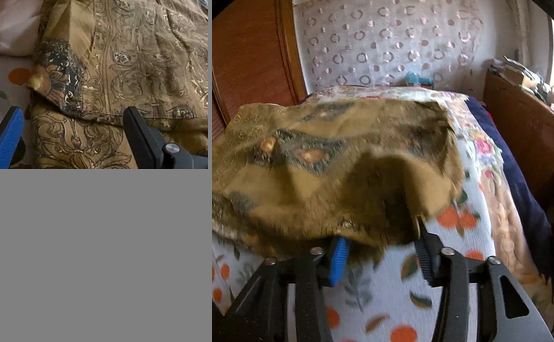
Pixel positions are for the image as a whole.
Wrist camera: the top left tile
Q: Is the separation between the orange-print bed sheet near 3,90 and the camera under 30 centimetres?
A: yes
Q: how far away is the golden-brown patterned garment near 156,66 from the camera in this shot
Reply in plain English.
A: The depth is 17.6 centimetres.
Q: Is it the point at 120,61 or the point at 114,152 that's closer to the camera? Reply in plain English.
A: the point at 114,152
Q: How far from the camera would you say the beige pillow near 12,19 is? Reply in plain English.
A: I'd estimate 17.4 centimetres.
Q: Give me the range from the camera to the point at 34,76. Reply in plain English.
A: It's about 12.8 centimetres away.
